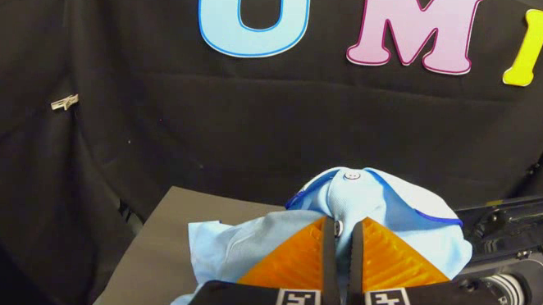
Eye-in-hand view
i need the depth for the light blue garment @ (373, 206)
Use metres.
about 0.145 m
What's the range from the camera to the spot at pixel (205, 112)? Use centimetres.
about 80.0 cm
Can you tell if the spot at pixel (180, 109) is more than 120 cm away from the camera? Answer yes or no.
no
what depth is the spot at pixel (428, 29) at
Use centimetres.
about 54.1 cm
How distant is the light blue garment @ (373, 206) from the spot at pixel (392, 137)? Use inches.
about 27.6 in
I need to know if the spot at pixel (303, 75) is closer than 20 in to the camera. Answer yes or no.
no
